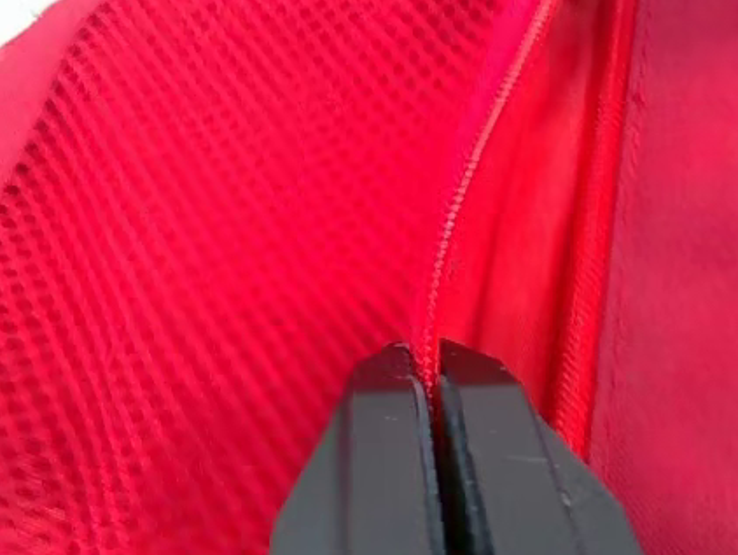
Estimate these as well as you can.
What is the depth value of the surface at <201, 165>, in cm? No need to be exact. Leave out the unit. 13
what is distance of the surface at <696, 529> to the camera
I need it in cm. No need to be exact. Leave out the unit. 9
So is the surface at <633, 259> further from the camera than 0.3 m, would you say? No.
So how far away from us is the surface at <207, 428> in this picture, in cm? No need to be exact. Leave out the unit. 10
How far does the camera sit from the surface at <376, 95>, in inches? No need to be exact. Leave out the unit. 5
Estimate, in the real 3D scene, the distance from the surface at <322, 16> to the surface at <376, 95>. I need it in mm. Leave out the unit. 24
